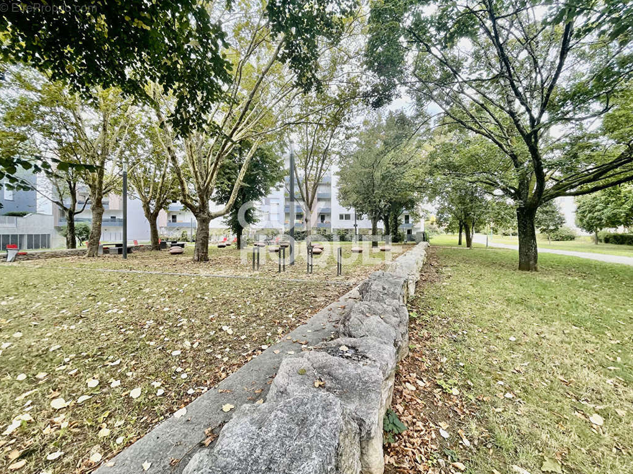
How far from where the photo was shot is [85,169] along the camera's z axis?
2174mm

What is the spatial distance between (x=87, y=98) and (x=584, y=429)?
846 cm

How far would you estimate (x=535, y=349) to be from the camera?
137 inches

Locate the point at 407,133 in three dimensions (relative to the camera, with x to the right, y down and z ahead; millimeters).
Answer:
(3612, -4137, 9377)

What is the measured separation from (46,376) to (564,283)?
440 inches

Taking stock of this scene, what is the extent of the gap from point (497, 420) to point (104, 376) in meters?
4.15

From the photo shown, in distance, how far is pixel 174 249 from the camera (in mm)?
14605

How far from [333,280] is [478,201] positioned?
26.2 feet

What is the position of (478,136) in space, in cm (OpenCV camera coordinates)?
(731, -455, 1057)

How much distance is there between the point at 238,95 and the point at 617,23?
10633 mm

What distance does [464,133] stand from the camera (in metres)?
11.1

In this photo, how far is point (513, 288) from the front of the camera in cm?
648

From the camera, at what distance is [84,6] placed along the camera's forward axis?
11.1 ft

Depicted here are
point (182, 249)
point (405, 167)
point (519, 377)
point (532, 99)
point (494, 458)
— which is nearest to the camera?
point (494, 458)

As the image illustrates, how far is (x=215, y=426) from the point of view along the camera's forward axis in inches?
77.7

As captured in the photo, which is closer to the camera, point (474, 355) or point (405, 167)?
point (474, 355)

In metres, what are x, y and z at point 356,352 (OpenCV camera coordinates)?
(0.40, 1.15, 2.38)

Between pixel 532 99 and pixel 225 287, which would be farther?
pixel 532 99

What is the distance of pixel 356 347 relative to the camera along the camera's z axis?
8.15ft

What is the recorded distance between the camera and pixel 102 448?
1.89 meters

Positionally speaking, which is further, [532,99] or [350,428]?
[532,99]

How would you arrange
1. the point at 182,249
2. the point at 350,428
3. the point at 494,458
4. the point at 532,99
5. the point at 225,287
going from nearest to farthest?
the point at 350,428 < the point at 494,458 < the point at 225,287 < the point at 532,99 < the point at 182,249

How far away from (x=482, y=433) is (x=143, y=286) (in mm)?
7346
